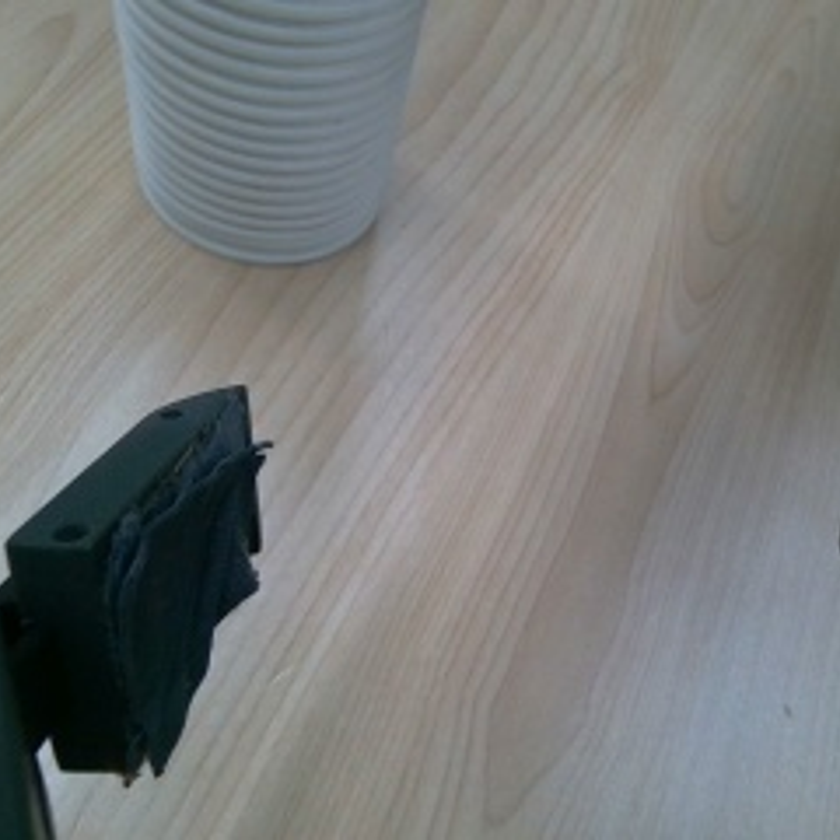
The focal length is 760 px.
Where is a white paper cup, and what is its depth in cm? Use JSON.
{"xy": [267, 78], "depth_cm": 16.6}
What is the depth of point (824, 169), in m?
0.310
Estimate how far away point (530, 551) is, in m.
0.200
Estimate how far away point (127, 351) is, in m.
0.196
